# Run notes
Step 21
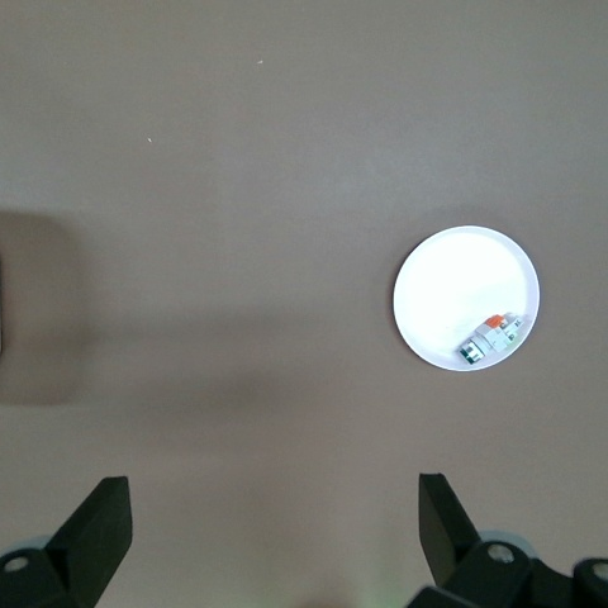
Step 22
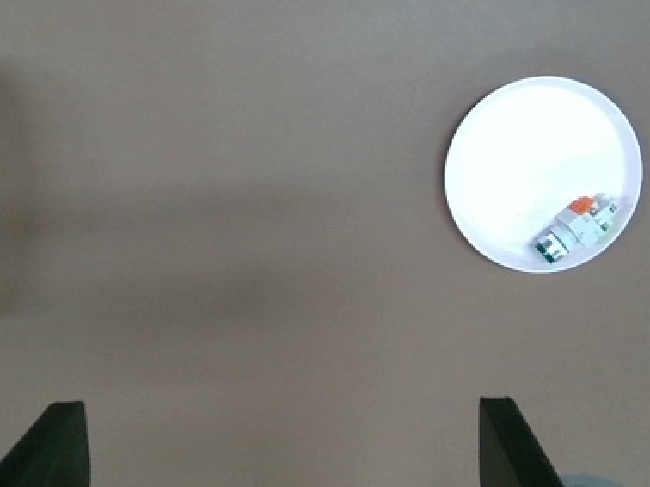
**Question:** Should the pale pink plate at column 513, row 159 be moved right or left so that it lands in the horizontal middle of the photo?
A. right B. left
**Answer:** B

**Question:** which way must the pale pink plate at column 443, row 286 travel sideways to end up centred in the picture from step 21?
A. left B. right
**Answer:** A

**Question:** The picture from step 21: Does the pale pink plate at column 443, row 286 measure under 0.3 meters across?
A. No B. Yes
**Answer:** B

